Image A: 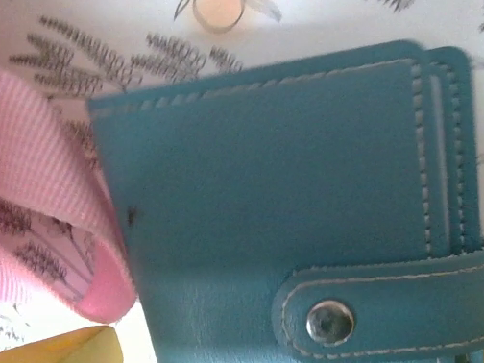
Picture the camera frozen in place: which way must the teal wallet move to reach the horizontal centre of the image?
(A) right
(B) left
(B)
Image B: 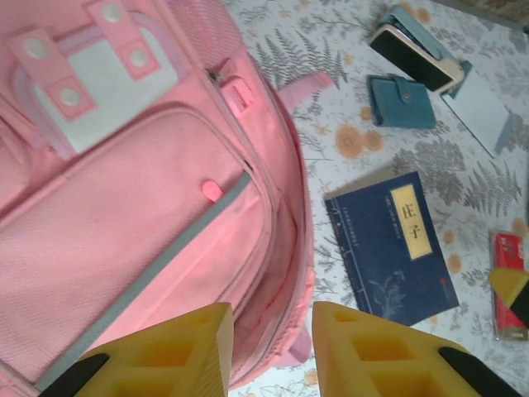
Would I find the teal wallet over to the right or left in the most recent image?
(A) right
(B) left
(A)
